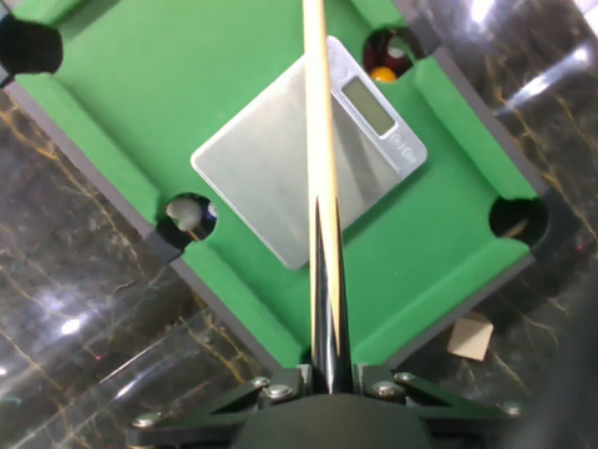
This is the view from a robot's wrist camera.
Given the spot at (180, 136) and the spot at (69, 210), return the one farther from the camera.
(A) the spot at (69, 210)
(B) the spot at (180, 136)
A
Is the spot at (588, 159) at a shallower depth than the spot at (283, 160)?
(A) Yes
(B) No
B
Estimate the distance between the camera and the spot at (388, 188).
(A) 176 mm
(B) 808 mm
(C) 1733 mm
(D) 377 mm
D
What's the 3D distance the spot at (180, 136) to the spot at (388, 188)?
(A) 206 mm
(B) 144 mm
B
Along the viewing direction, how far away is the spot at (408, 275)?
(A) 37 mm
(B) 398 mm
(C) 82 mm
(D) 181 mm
B
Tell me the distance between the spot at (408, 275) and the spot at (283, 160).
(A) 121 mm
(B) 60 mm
A
